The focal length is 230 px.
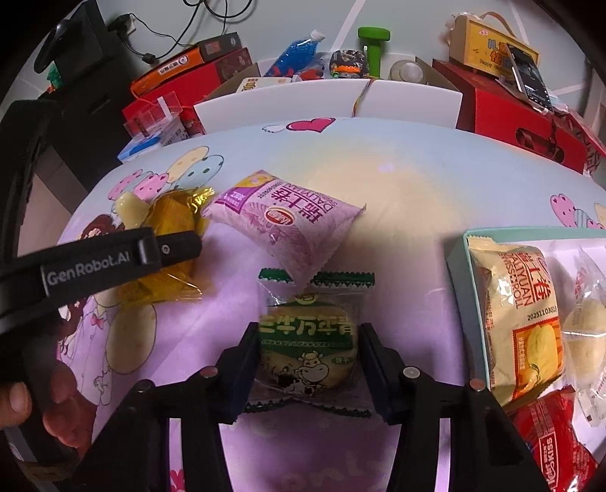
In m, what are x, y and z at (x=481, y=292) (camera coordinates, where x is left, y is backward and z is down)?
(-0.098, -0.104, 0.015)

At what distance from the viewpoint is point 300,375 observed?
0.314 feet

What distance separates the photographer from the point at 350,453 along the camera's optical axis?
89 millimetres

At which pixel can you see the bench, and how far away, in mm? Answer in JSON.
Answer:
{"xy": [397, 182], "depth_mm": 172}

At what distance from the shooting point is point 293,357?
0.321 ft

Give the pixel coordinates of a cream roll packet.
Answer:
(519, 315)

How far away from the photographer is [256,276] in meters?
0.148

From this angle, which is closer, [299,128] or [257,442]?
[257,442]

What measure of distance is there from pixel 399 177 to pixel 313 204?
95 millimetres

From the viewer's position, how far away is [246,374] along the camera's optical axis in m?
0.083

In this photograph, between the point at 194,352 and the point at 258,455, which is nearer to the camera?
the point at 258,455

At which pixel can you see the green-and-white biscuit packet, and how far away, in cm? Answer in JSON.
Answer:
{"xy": [308, 340], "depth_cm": 9.9}

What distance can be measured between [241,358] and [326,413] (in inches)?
2.21

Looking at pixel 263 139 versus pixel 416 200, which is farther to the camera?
pixel 263 139

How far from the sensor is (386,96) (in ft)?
0.769

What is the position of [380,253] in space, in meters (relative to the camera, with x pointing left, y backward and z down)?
(-0.046, -0.143, -0.008)

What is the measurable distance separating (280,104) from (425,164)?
0.722ft

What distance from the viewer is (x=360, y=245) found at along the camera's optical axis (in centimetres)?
14.8

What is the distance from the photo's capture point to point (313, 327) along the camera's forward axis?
102 millimetres

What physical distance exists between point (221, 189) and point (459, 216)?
0.673 ft

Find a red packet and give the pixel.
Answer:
(553, 439)
